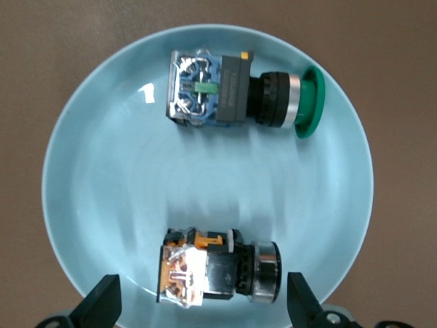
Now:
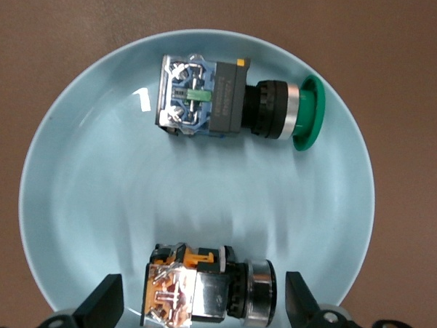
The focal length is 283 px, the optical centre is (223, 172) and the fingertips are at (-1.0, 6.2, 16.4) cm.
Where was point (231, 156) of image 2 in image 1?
[237, 144]
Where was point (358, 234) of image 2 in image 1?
[357, 217]
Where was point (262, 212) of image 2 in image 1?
[266, 197]
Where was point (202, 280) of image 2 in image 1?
[212, 260]
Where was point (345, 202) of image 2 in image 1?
[345, 187]
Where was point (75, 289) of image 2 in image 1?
[95, 271]
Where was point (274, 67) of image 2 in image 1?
[276, 58]
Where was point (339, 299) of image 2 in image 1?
[340, 277]
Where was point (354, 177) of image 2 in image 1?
[354, 163]
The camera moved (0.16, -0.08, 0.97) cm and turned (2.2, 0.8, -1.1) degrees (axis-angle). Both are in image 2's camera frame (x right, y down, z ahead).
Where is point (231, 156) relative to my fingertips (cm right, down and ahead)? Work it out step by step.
In image 1: (237, 144)
Lens distortion: small
With the camera's turn undone = (237, 144) rotated by (-2.2, -0.8, 1.1) degrees = (233, 155)
Disparity in x = 233 - 231 = 2 px, too small to triangulate
Estimated depth ~ 16.2 cm
Right of the camera = (x - centre x) * depth / focal length = (231 - 223) * 16.2 / 283 = 0.5 cm
Down from the camera = (y - centre y) * depth / focal length = (156 - 172) * 16.2 / 283 = -0.9 cm
From the fingertips = (right, down, depth) - fingertips = (0.5, -0.9, 16.2) - (-1.0, 6.2, 16.4) = (1.5, -7.1, -0.2) cm
Between the fingers? no
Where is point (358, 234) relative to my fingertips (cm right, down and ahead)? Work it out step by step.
In image 1: (357, 217)
Lens distortion: small
With the camera's turn undone = (357, 217) rotated by (-2.2, -0.8, 1.1) degrees = (352, 230)
Disparity in x = 352 - 358 = -6 px, too small to triangulate
Estimated depth ~ 16.2 cm
Right of the camera = (x - centre x) * depth / focal length = (358 - 223) * 16.2 / 283 = 7.7 cm
Down from the camera = (y - centre y) * depth / focal length = (234 - 172) * 16.2 / 283 = 3.5 cm
From the fingertips = (right, down, depth) - fingertips = (7.7, 3.5, 16.2) - (-1.0, 6.2, 16.4) = (8.7, -2.7, -0.2) cm
Between the fingers? no
